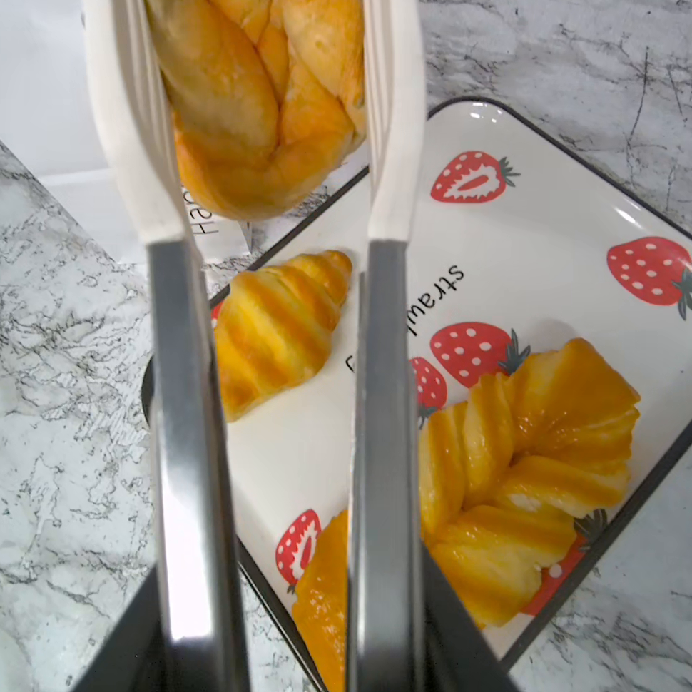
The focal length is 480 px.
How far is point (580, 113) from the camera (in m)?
0.40
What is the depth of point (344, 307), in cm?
34.9
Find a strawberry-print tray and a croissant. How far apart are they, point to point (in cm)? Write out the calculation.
Strawberry-print tray: at (542, 258), depth ≈ 34.8 cm
Croissant: at (280, 309), depth ≈ 30.2 cm
Gap in the image plane ≈ 19.1 cm
Depth gap = 34.8 − 30.2 = 4.6 cm
Total distance = √(gap in the image plane² + depth gap²) = √(19.1² + 4.6²) = 19.6 cm
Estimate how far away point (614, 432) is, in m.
0.27
